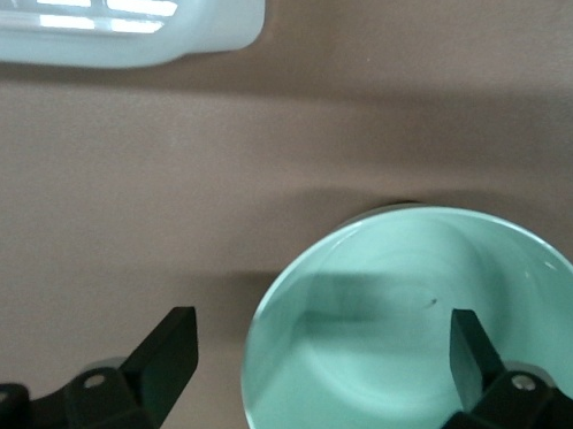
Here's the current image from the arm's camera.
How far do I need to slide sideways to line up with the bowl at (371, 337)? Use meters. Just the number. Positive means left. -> -0.018
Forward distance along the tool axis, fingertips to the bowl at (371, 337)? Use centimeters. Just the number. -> 1.4
